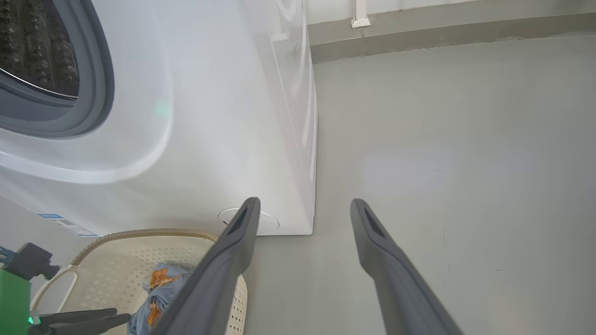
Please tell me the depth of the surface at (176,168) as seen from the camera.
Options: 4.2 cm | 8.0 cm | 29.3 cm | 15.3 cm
29.3 cm
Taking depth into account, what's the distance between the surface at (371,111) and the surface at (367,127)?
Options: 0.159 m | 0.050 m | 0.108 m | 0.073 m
0.073 m
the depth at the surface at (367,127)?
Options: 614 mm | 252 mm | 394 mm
614 mm
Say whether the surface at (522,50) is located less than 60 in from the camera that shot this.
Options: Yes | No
Yes
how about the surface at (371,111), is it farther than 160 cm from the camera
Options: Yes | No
No
